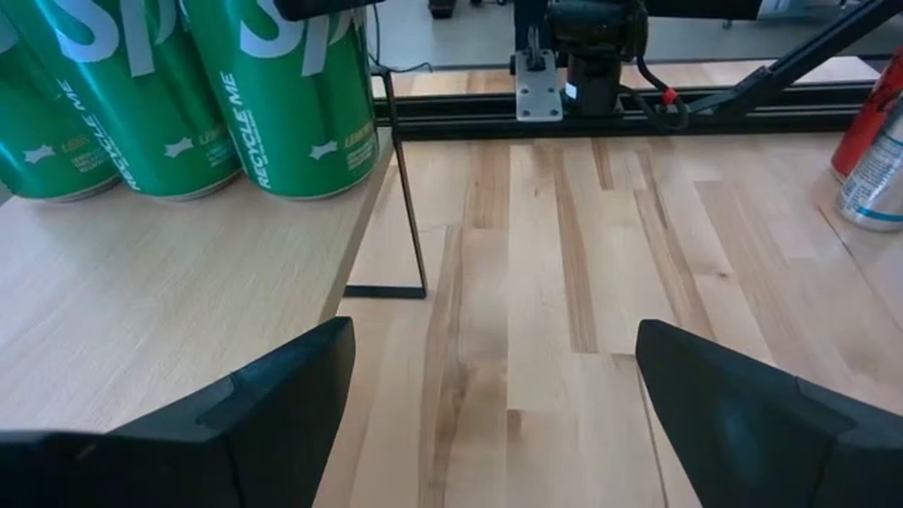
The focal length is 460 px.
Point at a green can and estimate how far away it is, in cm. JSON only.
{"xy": [287, 65], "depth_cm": 16.6}
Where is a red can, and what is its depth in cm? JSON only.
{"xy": [857, 134], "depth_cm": 39.9}
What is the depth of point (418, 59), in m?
2.75
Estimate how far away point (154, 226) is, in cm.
21.3
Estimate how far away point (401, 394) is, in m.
0.30
